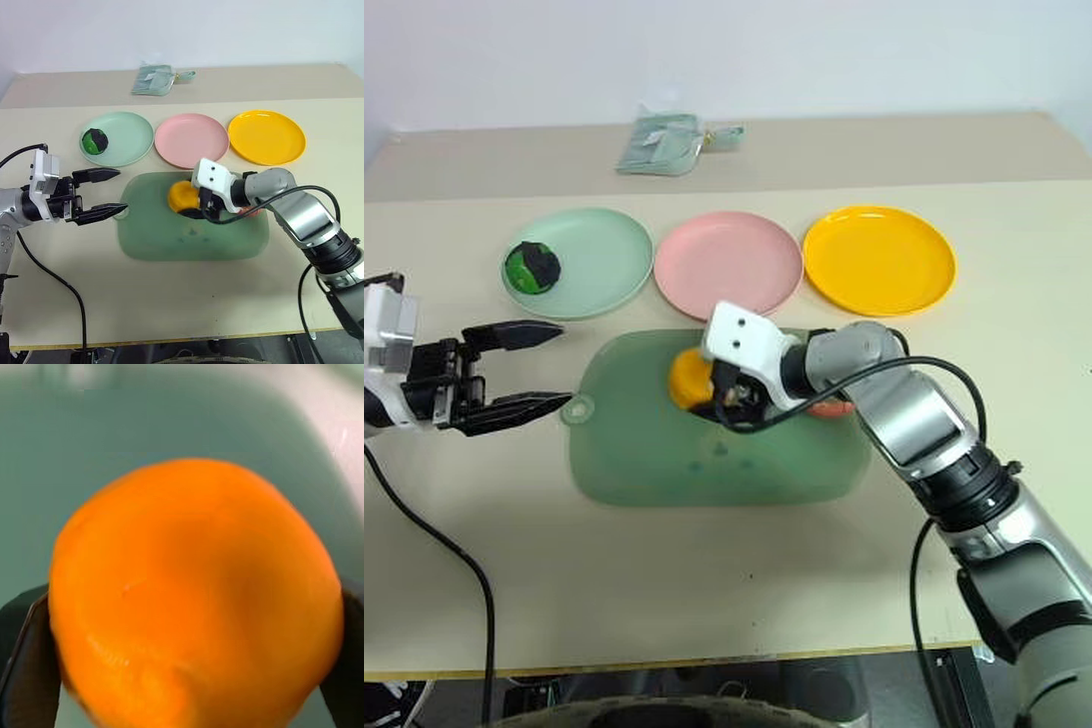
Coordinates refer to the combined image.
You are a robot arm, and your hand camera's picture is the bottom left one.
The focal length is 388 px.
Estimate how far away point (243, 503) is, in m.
0.074
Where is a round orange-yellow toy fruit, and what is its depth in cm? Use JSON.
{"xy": [195, 611], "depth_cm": 6.6}
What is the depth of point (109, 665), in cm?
6.5
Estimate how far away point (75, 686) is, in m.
0.071
